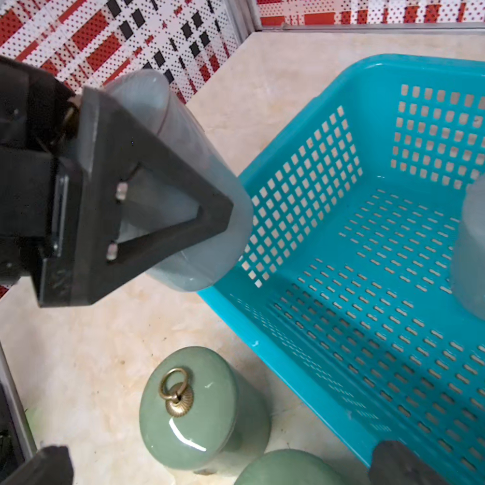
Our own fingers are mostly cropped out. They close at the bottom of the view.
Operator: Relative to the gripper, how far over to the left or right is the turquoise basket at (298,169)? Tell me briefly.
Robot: My estimate is 8.0 centimetres to the right.
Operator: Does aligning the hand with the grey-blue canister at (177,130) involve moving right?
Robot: No
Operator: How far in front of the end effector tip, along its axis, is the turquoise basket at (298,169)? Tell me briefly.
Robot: Around 27.4 centimetres forward.
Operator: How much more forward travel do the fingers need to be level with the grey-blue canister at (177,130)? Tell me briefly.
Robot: That'd be 8.8 centimetres.
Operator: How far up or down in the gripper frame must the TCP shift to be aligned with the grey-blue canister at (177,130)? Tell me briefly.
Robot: Shift 8.1 centimetres up to line up.
